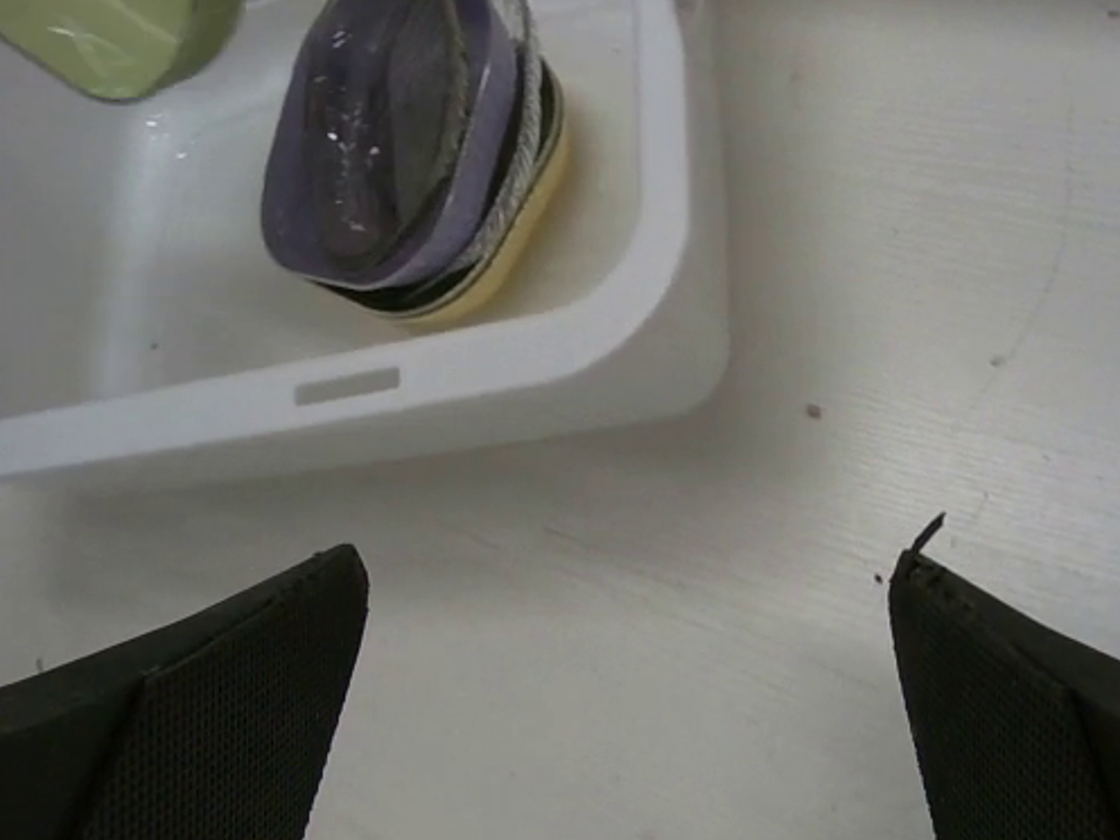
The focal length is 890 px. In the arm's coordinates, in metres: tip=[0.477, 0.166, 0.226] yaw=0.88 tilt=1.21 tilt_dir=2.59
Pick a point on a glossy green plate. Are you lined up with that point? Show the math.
Glossy green plate: pixel (123, 5)
Going straight down, the gripper lands at: (829, 666)
Gap right in the picture ~ -0.188 m
Gap up in the picture ~ 0.200 m
Picture right, in the arm's axes = (cos(yaw), sin(yaw)) = (cos(0.88), sin(0.88)) = (0.637, 0.771)
Picture up, in the arm's axes = (-sin(yaw), cos(yaw)) = (-0.771, 0.637)
Move = gap right * picture right + gap up * picture up = -0.188 * (0.637, 0.771) + 0.200 * (-0.771, 0.637) = (-0.274, -0.018) m
Target = tip + move = (0.477, 0.166) + (-0.274, -0.018) = (0.203, 0.148) m
Length of the move = sqrt((-0.274)**2 + (-0.018)**2) = 0.275 m
Lined up (within 0.02 m)? 0.275 >= 0.02, so no
